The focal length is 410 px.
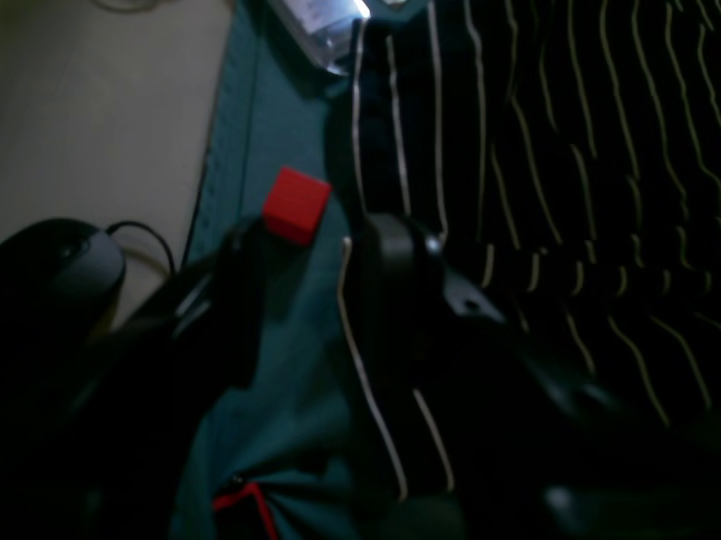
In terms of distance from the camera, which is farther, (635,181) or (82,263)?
(635,181)

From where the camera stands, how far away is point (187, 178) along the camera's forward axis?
23.8 centimetres

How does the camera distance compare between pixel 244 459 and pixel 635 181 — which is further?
pixel 635 181

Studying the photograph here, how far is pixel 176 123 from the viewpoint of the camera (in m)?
0.24

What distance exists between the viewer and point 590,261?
0.840 feet

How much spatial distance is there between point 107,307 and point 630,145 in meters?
0.34

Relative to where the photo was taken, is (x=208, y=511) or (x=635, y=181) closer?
(x=208, y=511)

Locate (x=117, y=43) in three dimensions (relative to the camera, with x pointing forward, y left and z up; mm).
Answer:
(252, 158, 147)

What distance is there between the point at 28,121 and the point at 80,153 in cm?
3.9

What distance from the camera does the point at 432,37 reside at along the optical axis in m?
0.25

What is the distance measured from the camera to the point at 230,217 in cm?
23.4

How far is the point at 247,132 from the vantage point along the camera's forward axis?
0.823 feet

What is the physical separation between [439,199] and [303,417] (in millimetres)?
145

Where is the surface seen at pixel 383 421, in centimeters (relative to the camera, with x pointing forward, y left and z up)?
(21.4, -1.1, -7.9)

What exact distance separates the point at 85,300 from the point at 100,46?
171 millimetres

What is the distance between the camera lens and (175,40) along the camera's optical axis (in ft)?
0.85

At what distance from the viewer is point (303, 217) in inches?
8.56

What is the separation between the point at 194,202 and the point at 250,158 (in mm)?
44

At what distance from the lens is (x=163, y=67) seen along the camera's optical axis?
25.3cm

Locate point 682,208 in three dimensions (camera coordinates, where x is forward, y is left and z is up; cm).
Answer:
(28.1, -20.6, 4.0)

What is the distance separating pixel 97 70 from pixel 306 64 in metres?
0.13
